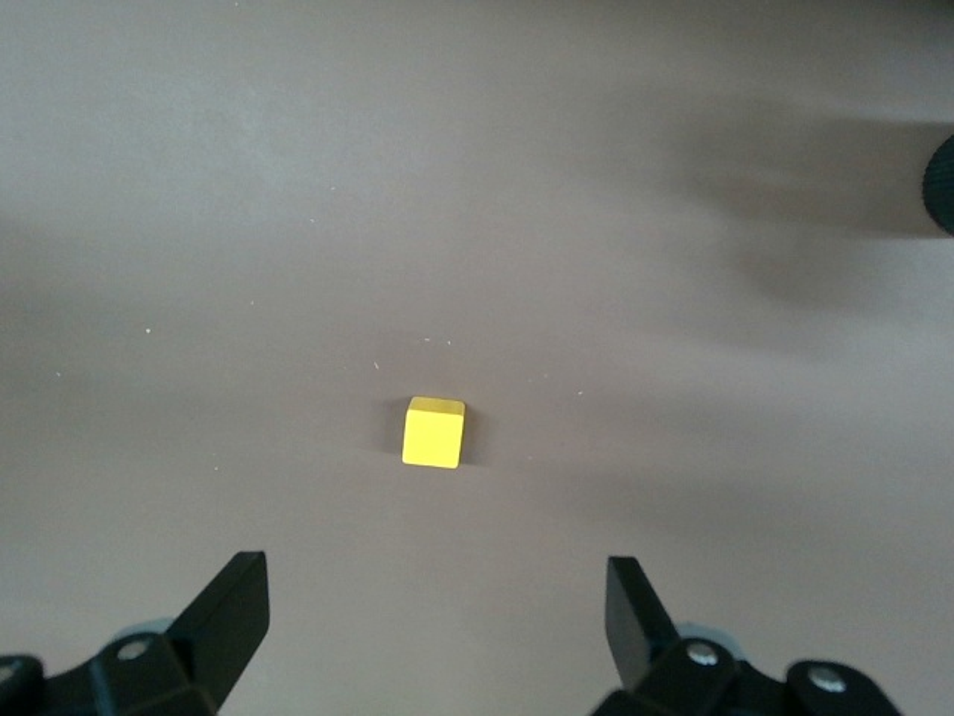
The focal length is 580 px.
left or right the yellow block ... Left.
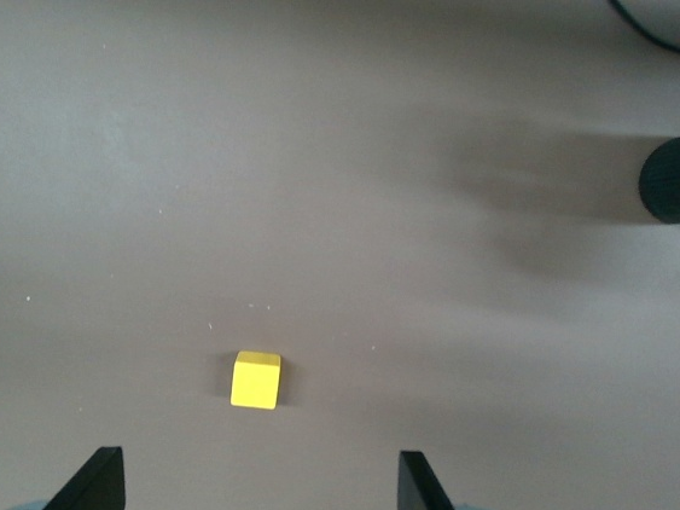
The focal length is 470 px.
left or right the yellow block ... Left.
